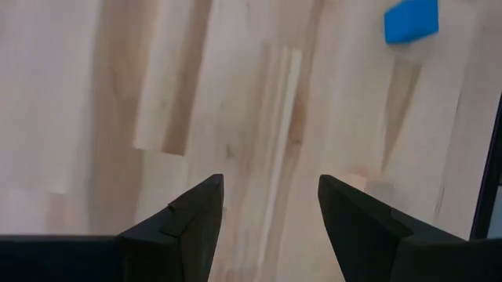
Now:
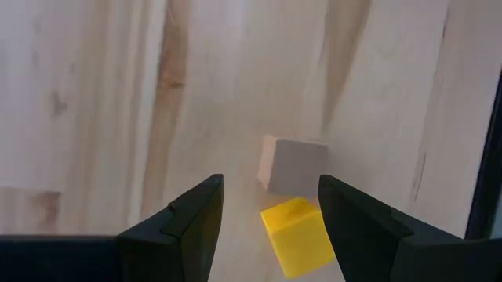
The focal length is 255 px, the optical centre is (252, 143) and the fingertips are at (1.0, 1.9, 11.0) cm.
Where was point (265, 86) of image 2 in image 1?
[348, 142]
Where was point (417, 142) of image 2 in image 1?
[439, 179]
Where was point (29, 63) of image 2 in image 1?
[215, 127]
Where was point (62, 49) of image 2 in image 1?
[234, 118]
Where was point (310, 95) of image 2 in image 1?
[375, 148]
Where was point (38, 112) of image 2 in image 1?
[218, 157]
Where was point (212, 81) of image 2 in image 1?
[319, 140]
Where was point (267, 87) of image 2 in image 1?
[350, 143]
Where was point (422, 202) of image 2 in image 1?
[441, 218]
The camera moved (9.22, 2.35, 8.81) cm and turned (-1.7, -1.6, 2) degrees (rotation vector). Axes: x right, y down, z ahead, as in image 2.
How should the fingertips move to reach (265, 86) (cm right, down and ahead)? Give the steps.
In image 1: (348, 142)
Lens distortion: small
Without the rotation = (348, 142) rotated by (1.7, 1.6, -2) degrees = (356, 131)
Parallax in x = 356 - 265 = 91 px
Pixels from centre = 356 - 252 = 104 px
Depth = (focal length * move right - pixels from centre * move ahead) / parallax = (255 * 9.22 - 104 * 8.81) / 91 = (2351.1 - 916.24) / 91 = 1434.86 / 91 = 15.8 cm
Right of the camera = (x - centre x) * depth / focal length = (265 - 252) * 15.8 / 255 = 0.8 cm
Down from the camera = (y - centre y) * depth / focal length = (86 - 143) * 15.8 / 255 = -3.5 cm
Offset = (right, down, depth) - fingertips = (0.8, -3.5, 15.8) - (1.0, 1.9, 11.0) = (-0.2, -5.4, 4.8) cm
Between the fingers? no
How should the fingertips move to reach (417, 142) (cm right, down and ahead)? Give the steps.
In image 1: (439, 179)
Lens distortion: small
Without the rotation = (439, 179) rotated by (1.7, 1.6, -2) degrees = (451, 165)
Parallax in x = 451 - 417 = 34 px
Pixels from centre = 451 - 252 = 199 px
Depth = (focal length * move right - pixels from centre * move ahead) / parallax = (255 * 9.22 - 199 * 8.81) / 34 = (2351.1 - 1753.19) / 34 = 597.91 / 34 = 17.6 cm
Right of the camera = (x - centre x) * depth / focal length = (417 - 252) * 17.6 / 255 = 11.4 cm
Down from the camera = (y - centre y) * depth / focal length = (142 - 143) * 17.6 / 255 = -0.1 cm
Offset = (right, down, depth) - fingertips = (11.4, -0.1, 17.6) - (1.0, 1.9, 11.0) = (10.4, -2.0, 6.6) cm
Between the fingers? no
